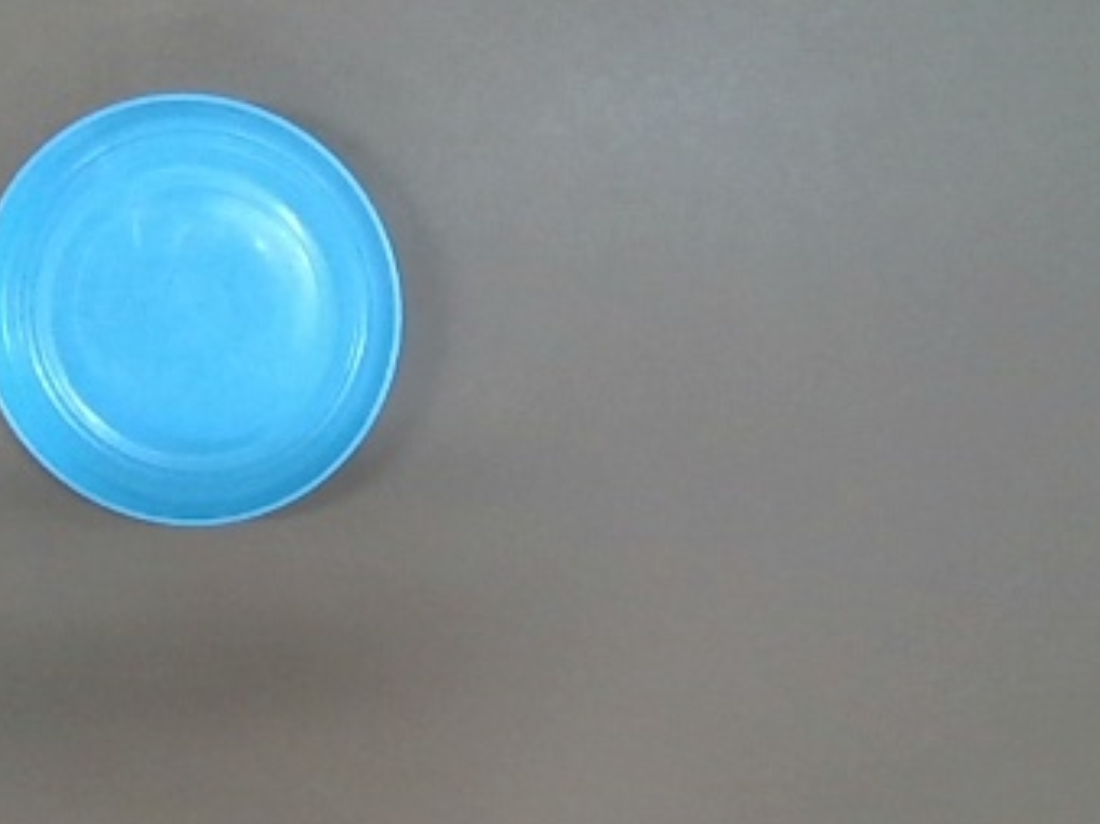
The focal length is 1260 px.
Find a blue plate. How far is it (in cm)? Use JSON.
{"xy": [186, 283], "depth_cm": 59.5}
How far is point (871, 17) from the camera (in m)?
0.570
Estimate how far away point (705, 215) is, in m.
0.588
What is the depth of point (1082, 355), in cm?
59.5
